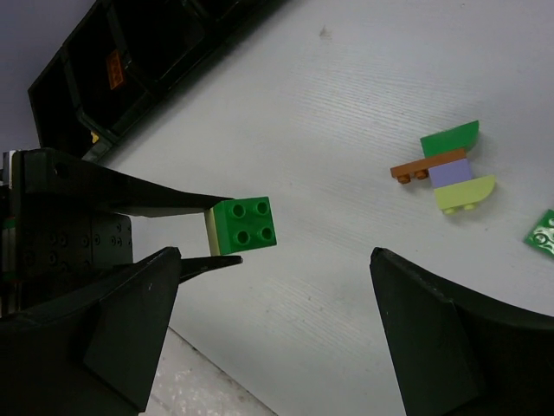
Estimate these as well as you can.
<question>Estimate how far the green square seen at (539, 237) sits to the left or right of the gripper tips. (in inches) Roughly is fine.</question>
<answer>right: 8 inches</answer>
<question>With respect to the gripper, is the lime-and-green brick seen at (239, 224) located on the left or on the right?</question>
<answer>left</answer>
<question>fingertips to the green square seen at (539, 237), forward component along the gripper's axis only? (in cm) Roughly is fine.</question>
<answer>around 8 centimetres</answer>
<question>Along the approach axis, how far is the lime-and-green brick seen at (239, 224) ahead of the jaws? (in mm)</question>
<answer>around 44 millimetres</answer>
